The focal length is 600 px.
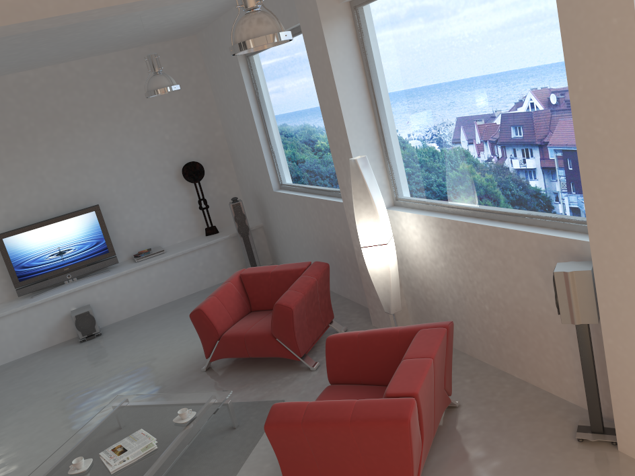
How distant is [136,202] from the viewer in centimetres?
864

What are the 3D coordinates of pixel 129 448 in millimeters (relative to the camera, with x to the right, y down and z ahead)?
(-1327, 1489, 4195)

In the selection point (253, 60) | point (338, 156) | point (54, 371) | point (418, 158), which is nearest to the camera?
point (418, 158)

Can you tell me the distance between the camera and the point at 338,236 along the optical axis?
652 centimetres

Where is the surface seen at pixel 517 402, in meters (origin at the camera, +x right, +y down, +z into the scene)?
(1.39, 1.14, 4.17)

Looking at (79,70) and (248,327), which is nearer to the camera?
(248,327)

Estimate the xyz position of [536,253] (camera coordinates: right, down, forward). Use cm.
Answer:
(141, 10, 385)

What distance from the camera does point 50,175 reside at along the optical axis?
810 centimetres

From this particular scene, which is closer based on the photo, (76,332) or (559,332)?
(559,332)

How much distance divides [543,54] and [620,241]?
1185 mm

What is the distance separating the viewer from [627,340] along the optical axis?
10.4ft

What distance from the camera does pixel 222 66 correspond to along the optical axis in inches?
319

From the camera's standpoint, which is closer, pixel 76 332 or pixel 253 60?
pixel 253 60

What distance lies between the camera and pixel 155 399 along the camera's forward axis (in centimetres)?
492

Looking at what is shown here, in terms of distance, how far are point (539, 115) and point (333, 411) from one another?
214cm

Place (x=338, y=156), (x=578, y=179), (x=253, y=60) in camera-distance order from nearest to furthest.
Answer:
1. (x=578, y=179)
2. (x=338, y=156)
3. (x=253, y=60)

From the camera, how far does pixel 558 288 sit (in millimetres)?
3386

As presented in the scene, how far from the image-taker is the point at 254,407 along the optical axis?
4.98 m

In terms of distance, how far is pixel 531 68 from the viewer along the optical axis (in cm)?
356

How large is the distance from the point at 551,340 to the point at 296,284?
2377 millimetres

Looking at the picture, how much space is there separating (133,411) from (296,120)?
3645 mm

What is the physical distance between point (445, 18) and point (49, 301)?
6.17 metres

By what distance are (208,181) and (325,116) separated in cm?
404
